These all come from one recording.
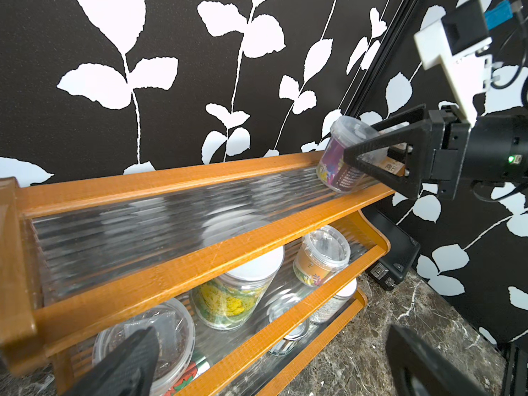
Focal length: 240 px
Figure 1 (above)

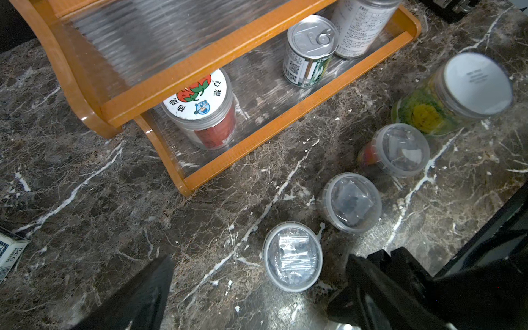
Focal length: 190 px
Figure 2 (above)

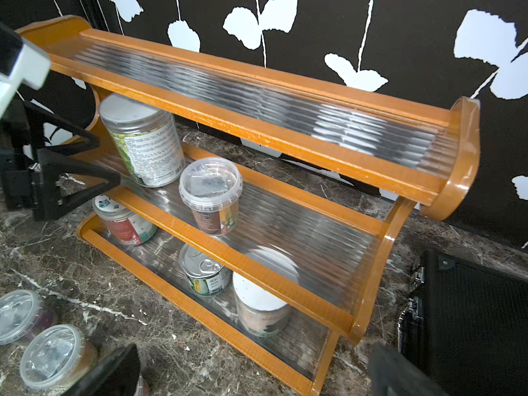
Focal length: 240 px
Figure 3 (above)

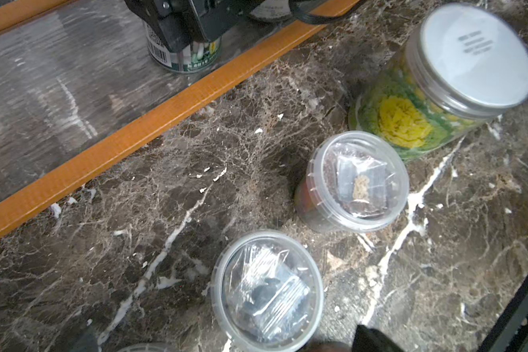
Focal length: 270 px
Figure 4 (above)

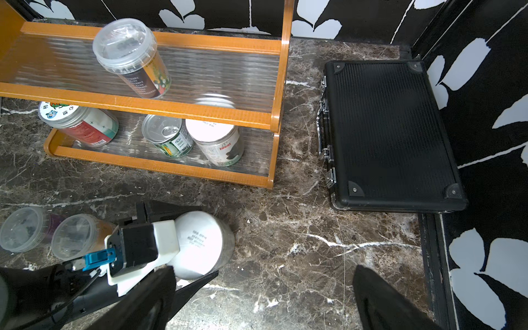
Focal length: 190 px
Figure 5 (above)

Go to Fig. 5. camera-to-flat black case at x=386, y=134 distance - 13 inches
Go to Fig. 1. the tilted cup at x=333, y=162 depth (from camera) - 11 inches
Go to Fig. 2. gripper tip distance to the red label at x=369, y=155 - 9 inches
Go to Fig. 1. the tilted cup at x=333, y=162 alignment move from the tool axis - Right 3 inches, up 0 inches
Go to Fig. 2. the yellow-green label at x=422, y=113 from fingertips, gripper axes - Right 9 inches, up 1 inch, forward 8 inches
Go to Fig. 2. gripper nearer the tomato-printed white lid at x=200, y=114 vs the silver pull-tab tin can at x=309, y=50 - The tomato-printed white lid
